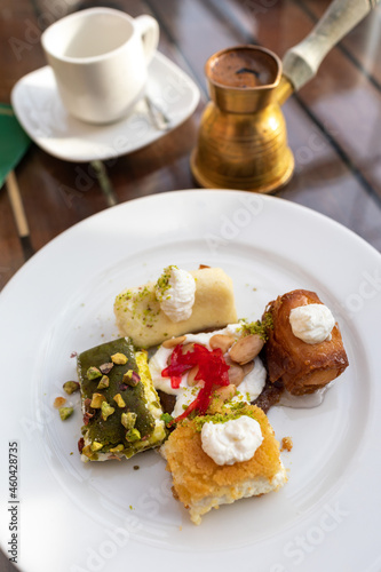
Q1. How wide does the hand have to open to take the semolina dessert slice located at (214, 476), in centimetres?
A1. 5.4 cm

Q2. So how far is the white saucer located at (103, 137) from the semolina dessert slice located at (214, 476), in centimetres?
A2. 25.5 cm

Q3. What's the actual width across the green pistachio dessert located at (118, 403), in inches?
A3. 1.5 in

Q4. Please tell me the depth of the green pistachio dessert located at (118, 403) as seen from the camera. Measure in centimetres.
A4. 41.9 cm

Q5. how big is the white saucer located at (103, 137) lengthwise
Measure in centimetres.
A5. 12.0 cm

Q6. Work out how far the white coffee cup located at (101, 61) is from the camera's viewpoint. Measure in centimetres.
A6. 50.4 cm

